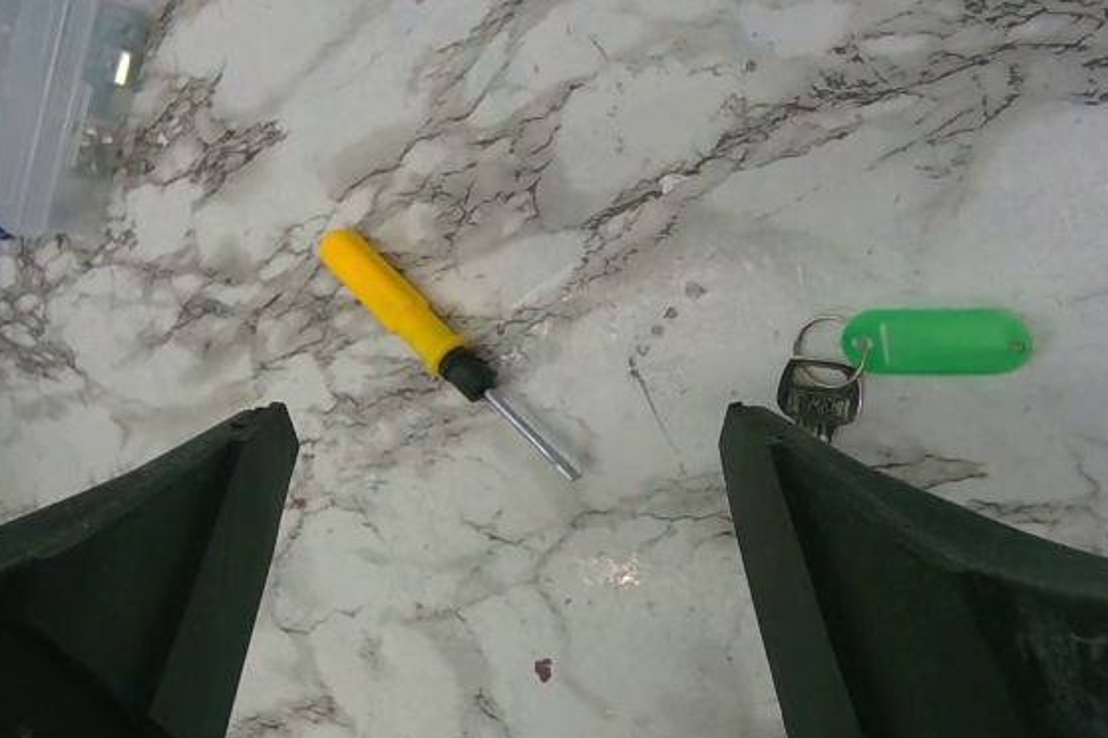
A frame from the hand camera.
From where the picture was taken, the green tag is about 8.7 inches away.
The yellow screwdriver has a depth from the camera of 12.3 inches.
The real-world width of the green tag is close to 0.7 inches.
